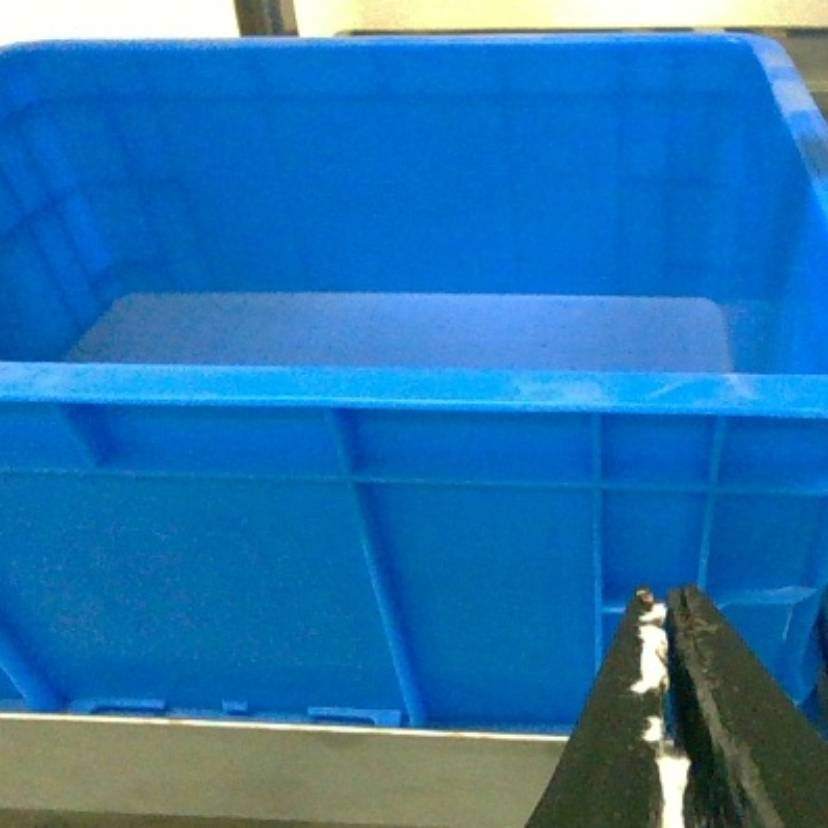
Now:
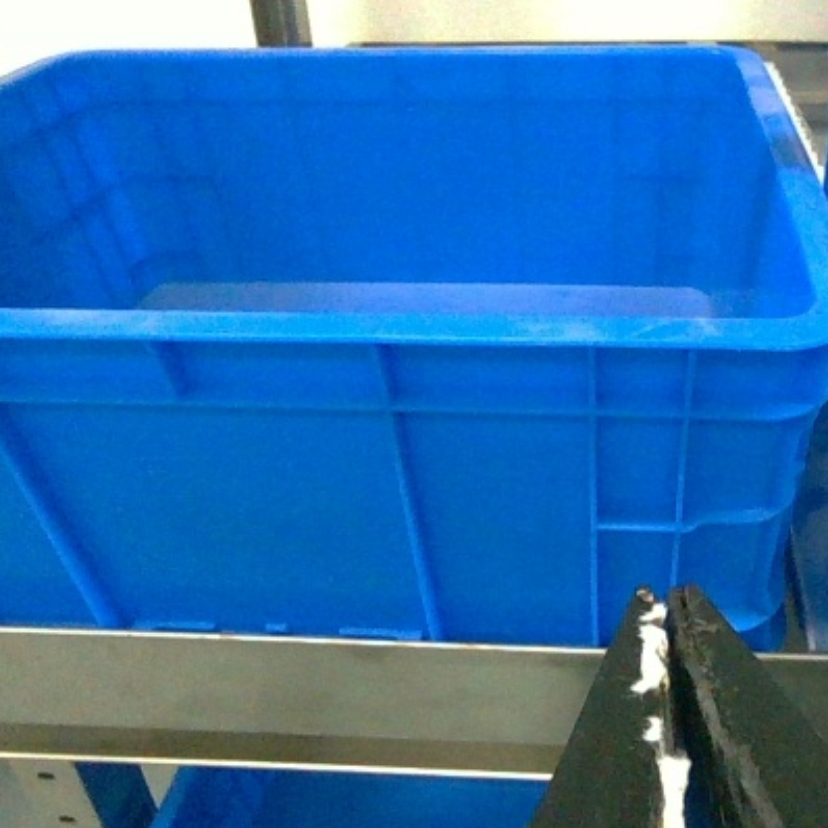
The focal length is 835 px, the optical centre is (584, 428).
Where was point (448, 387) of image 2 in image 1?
[422, 456]
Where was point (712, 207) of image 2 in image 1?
[726, 211]
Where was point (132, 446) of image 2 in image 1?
[51, 516]
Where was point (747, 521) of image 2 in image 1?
[780, 601]
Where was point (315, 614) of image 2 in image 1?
[278, 694]
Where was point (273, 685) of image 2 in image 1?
[233, 770]
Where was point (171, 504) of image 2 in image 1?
[104, 578]
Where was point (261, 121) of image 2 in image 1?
[230, 118]
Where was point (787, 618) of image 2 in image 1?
[821, 702]
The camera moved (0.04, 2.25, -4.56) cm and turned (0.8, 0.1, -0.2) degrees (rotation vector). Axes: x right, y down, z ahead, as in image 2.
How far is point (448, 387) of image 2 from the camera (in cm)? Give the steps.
Same point in image 1: (422, 456)
Lens distortion: small
With the camera's turn undone = (422, 456) rotated by (-0.8, -0.1, 0.2) degrees = (420, 467)
Disparity in y = 467 - 387 = 80 px
Pixels from centre = 467 - 428 = 39 px
Depth = (focal length · move down - pixels from centre · move ahead) / disparity = (835 · 2.25 - 39 · (-4.56)) / 80 = (1878.75 - (-177.84)) / 80 = 2056.59 / 80 = 25.7 cm
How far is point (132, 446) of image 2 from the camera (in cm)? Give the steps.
Same point in image 1: (51, 516)
Lens distortion: small
With the camera's turn undone = (51, 516) rotated by (-0.8, -0.1, 0.2) degrees = (48, 526)
Disparity in x = 48 - 132 = -84 px
Pixels from centre = 48 - 584 = -536 px
Depth = (focal length · move right - pixels from centre · move ahead) / disparity = (835 · 0.04 - (-536) · (-4.56)) / (-84) = (33.4 - 2444.16) / (-84) = -2410.76 / (-84) = 28.7 cm
